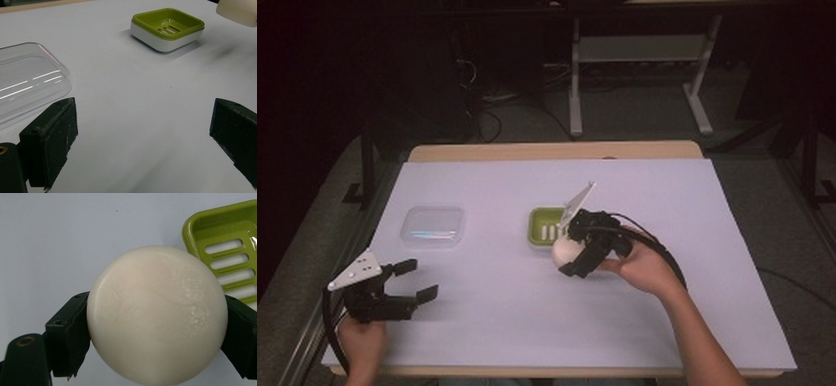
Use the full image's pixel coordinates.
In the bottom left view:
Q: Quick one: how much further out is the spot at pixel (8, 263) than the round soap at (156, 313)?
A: The spot at pixel (8, 263) sits 12.4 cm further back.
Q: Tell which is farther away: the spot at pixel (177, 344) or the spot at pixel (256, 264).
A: Farther: the spot at pixel (256, 264)
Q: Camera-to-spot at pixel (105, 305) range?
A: Roughly 7.5 cm from the viewpoint.
